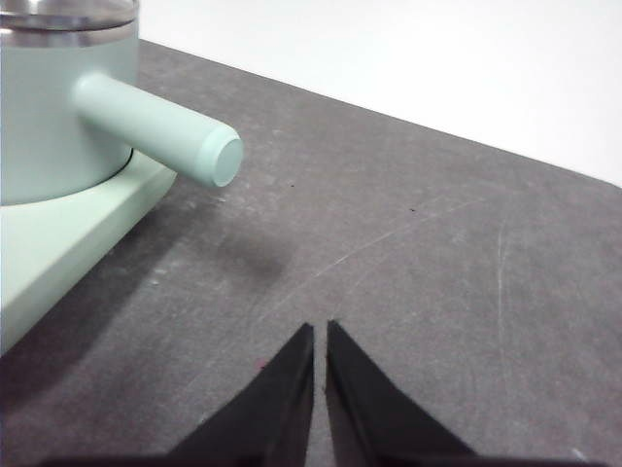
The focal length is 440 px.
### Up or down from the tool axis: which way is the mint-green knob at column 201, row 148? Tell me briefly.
Shift up.

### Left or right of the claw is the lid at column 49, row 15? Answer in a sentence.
In the photo, the lid at column 49, row 15 is found to the left of the gripper.

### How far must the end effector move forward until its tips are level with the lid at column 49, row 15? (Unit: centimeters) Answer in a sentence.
Only counting the approach direction, the lid at column 49, row 15 is forward of the fingertip plane by 10.8 cm.

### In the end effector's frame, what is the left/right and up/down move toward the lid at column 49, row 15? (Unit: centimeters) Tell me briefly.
Shift 11.8 cm to the left and 9.1 cm up.

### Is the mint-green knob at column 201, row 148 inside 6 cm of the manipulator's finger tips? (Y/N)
N

